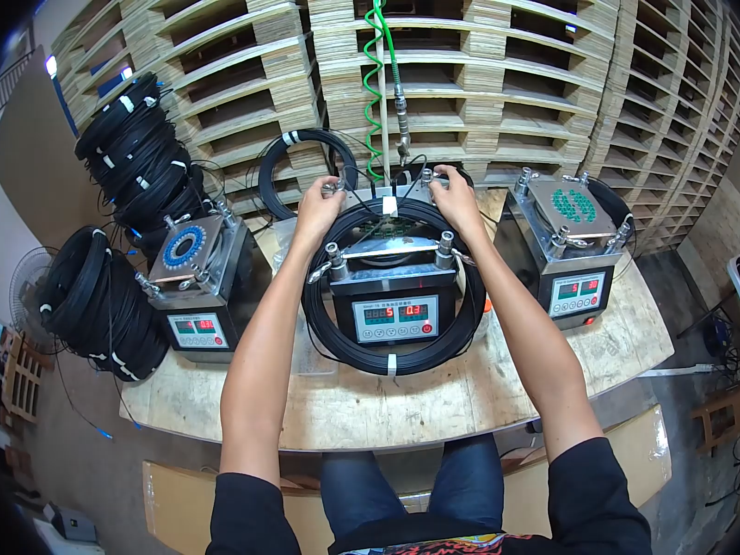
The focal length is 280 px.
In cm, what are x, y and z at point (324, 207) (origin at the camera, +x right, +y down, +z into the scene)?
(-7.0, -10.6, 42.2)

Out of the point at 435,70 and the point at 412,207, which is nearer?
the point at 412,207

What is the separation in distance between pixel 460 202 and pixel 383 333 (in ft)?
0.888

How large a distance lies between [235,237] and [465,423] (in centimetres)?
63.2

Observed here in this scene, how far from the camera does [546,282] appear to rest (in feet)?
1.561

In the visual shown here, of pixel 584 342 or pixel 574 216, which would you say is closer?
pixel 574 216

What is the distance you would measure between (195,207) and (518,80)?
127.3 centimetres

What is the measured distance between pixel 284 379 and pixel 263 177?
72.3cm

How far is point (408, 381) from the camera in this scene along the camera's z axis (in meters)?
0.577

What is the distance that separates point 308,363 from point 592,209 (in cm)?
70.5

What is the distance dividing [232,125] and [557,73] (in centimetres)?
109.3

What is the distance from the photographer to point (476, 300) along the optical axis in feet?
1.482

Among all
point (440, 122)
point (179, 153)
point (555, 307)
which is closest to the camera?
point (555, 307)

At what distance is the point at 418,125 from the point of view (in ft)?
2.671

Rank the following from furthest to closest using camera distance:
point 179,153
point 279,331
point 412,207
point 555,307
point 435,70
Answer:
point 435,70 > point 179,153 > point 555,307 > point 412,207 > point 279,331

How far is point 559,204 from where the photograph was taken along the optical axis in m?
0.458

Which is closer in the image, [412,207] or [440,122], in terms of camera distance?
[412,207]

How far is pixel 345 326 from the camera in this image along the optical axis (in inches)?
20.53

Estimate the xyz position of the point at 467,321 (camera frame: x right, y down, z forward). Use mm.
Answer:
(169, 77, 467)

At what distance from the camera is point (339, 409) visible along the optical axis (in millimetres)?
556

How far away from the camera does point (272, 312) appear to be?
330 millimetres

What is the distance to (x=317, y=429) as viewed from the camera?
1.753 ft

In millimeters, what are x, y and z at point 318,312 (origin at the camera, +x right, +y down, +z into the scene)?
(-86, 58, 470)
